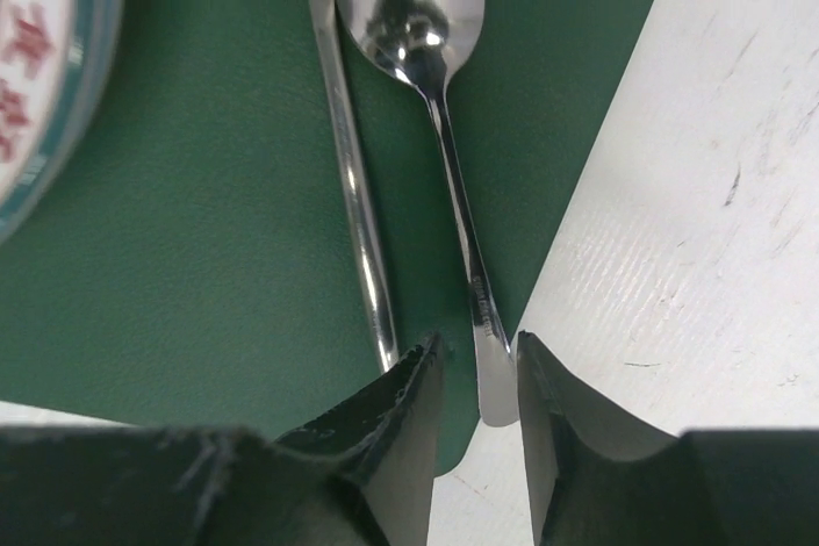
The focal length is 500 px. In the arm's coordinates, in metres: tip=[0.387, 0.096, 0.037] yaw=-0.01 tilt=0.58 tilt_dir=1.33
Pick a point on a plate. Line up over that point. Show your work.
Plate: pixel (54, 35)
Spot straight below the gripper: (467, 317)
Error right in the image ≈ -0.086 m
Error up in the image ≈ 0.078 m
Image right, in the arm's axes = (cos(yaw), sin(yaw)) = (cos(-0.01), sin(-0.01)) = (1.000, -0.010)
Image up, in the arm's axes = (-sin(yaw), cos(yaw)) = (0.010, 1.000)
Move = error right * image right + error up * image up = -0.086 * (1.000, -0.010) + 0.078 * (0.010, 1.000) = (-0.085, 0.079) m
New position = tip + move = (0.387, 0.096) + (-0.085, 0.079) = (0.302, 0.175) m
Length of the move = sqrt((-0.085)^2 + 0.079^2) = 0.116 m
Lined up already (within 0.02 m)? 0.116 >= 0.02, so no
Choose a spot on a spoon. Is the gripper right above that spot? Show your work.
Spoon: pixel (416, 35)
Spot straight below the gripper: (467, 317)
Error right in the image ≈ -0.013 m
Error up in the image ≈ 0.083 m
Image right, in the arm's axes = (cos(yaw), sin(yaw)) = (cos(-0.01), sin(-0.01)) = (1.000, -0.010)
Image up, in the arm's axes = (-sin(yaw), cos(yaw)) = (0.010, 1.000)
Move = error right * image right + error up * image up = -0.013 * (1.000, -0.010) + 0.083 * (0.010, 1.000) = (-0.012, 0.083) m
New position = tip + move = (0.387, 0.096) + (-0.012, 0.083) = (0.375, 0.179) m
Length of the move = sqrt((-0.012)^2 + 0.083^2) = 0.084 m
Lined up (within 0.02 m)? 0.084 >= 0.02, so no
